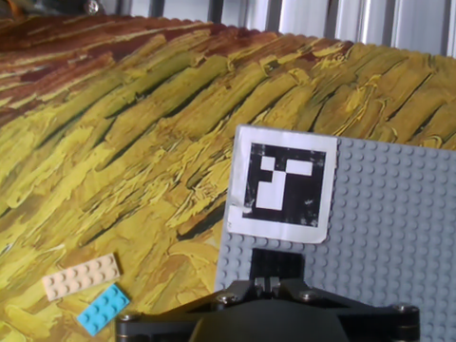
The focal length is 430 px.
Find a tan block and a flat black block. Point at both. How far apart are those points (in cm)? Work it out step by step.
Tan block: at (81, 276), depth ≈ 27.7 cm
Flat black block: at (277, 258), depth ≈ 27.7 cm
Gap across the image ≈ 12.7 cm
Depth gap = 27.7 - 27.7 = 0.0 cm
Total distance = √(gap across the image² + depth gap²) = √(12.7² + 0.0²) = 12.7 cm
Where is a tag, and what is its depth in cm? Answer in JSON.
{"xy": [282, 185], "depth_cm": 28.1}
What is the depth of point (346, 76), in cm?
28.9
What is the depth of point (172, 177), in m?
0.28
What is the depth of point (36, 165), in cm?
28.5
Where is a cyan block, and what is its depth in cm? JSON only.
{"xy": [102, 309], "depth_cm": 27.5}
